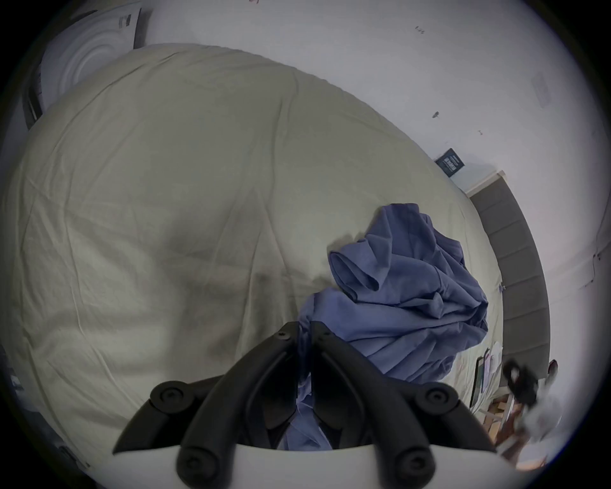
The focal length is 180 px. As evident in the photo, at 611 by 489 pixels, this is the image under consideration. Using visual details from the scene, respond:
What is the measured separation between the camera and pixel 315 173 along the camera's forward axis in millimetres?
235

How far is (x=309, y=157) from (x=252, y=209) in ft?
0.426

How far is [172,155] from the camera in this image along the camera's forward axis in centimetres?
15.5

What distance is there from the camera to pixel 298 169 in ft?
0.737

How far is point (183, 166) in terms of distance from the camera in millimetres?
157

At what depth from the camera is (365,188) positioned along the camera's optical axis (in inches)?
10.79

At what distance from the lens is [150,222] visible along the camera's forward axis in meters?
0.126

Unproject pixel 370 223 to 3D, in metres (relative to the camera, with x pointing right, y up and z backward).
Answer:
(0.092, 0.031, -0.245)

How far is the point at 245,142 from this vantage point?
0.673 ft

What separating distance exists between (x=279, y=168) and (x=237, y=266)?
13.2cm

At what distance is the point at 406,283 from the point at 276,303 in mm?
153

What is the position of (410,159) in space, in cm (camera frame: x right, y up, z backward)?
(32.9, 27.1, -46.8)

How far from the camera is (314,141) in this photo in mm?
267

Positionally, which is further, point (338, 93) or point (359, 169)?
point (338, 93)

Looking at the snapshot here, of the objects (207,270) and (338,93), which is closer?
(207,270)

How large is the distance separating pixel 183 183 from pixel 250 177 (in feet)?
0.244

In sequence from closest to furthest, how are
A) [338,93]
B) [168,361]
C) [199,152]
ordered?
1. [168,361]
2. [199,152]
3. [338,93]

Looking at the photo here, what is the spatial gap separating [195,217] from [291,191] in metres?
0.110

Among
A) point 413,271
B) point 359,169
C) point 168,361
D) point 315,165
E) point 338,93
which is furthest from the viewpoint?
point 338,93

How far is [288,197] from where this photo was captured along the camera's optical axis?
200 millimetres

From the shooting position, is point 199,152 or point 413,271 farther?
point 413,271

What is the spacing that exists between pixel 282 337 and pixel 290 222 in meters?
0.126

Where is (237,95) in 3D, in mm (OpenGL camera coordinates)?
(-126, 276, -242)
